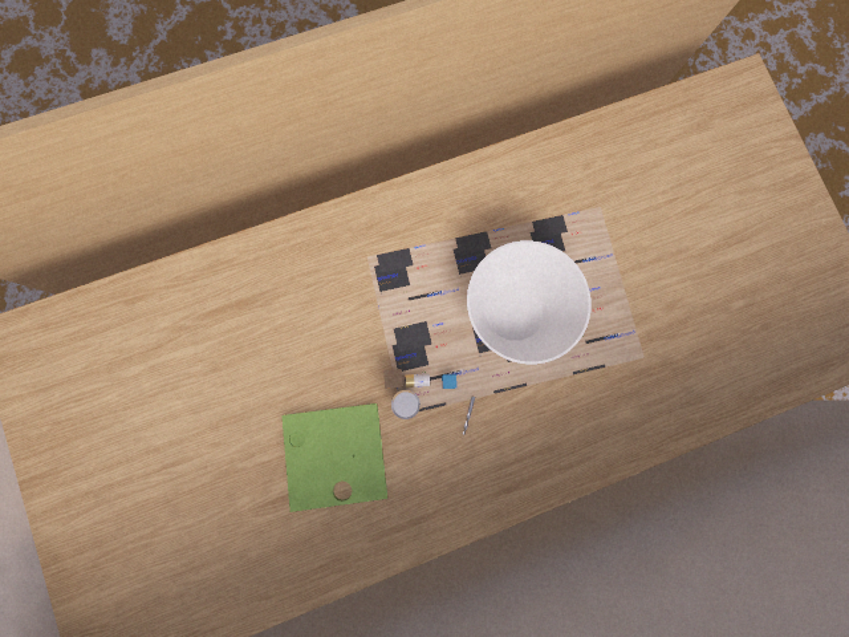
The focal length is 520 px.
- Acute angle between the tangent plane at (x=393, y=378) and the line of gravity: 90°
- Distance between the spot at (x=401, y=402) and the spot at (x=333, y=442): 8 in
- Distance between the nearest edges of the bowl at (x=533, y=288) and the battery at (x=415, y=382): 6 in
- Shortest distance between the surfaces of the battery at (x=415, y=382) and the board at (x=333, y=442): 3 in
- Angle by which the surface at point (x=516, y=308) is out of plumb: 90°
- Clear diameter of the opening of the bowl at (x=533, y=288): 9 in
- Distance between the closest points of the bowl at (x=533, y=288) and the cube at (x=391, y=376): 7 in
